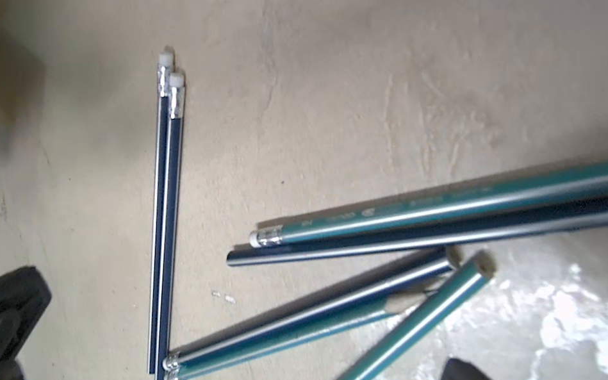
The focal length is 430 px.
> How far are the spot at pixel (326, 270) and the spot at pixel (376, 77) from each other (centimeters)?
7.5 cm
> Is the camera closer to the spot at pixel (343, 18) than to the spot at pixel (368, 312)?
yep
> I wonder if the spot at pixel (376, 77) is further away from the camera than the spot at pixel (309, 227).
nope
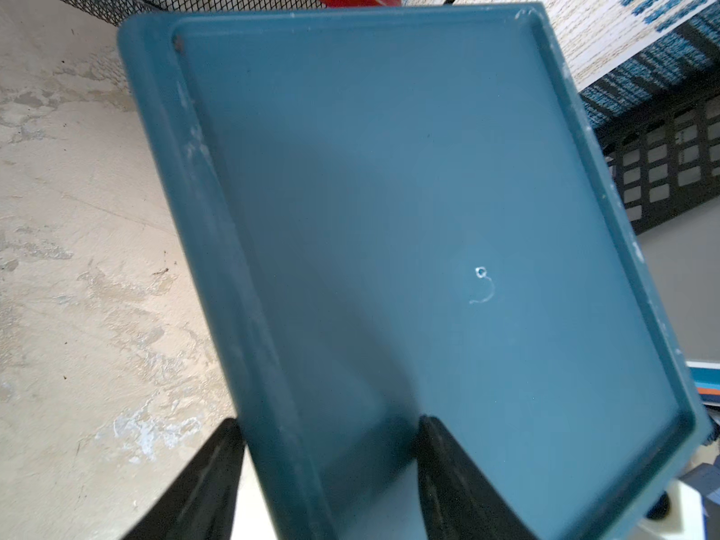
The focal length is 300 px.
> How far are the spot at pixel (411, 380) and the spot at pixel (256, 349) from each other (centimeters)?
5.1 cm
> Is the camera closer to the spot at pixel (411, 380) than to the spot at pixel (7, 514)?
yep
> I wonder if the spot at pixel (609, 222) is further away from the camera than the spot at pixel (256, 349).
yep
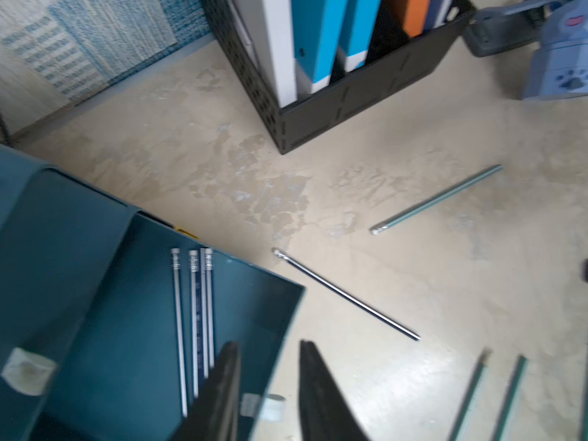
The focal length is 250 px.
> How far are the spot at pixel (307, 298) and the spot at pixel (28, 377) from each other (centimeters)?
23.7 cm
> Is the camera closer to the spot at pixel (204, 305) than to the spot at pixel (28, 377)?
nope
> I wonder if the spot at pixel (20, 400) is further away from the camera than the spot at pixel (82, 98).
nope
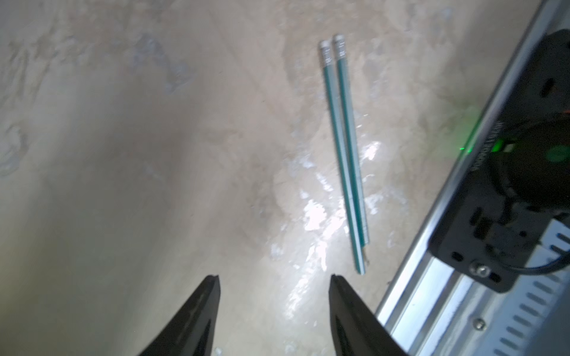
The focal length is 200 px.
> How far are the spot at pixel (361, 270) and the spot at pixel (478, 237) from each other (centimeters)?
9.6 cm
